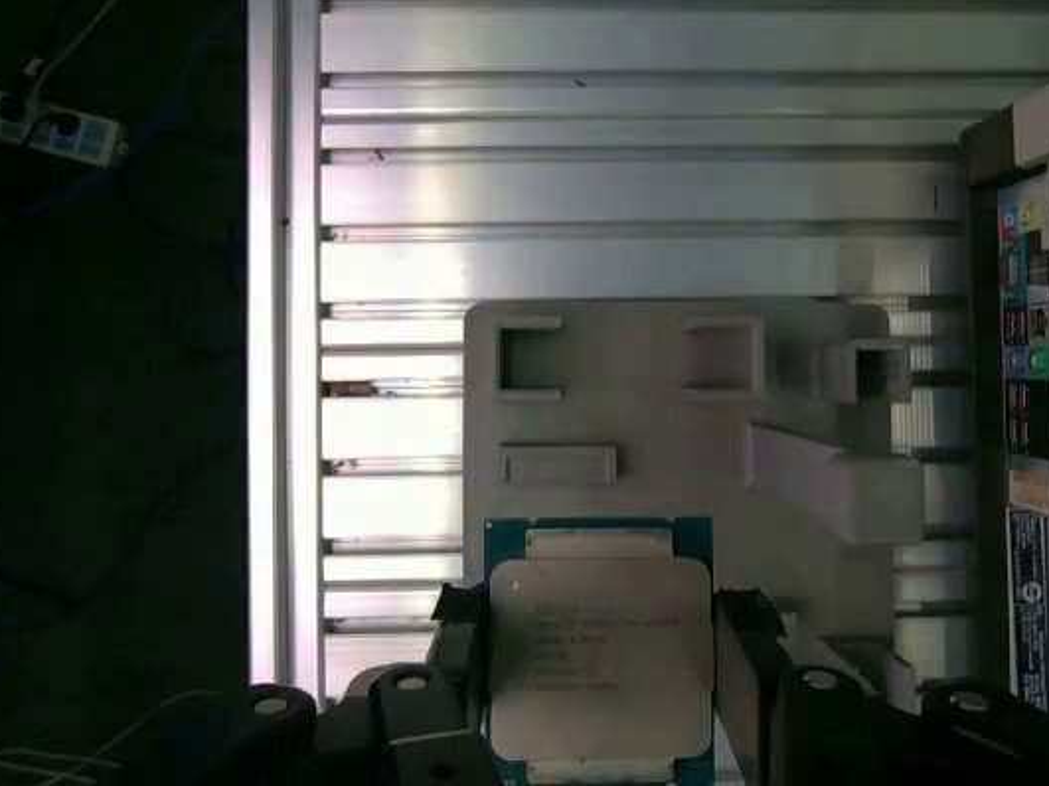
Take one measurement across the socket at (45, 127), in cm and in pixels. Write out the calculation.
True size: about 7.3 cm
Edges: (40, 152), (51, 106)
Size in pixels = sqrt((51 - 40)^2 + (152 - 106)^2) = 47 px
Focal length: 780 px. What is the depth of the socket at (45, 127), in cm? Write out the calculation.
Distance from the camera = focal length * true size / size in pixels = 780 * 7.3 / 47 = 121.1 cm
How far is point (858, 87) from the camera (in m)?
0.41
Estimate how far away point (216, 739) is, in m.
0.09
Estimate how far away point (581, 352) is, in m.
0.39
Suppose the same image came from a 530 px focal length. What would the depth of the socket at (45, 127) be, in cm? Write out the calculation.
Distance from the camera = focal length * true size / size in pixels = 530 * 7.3 / 47 = 82.3 cm
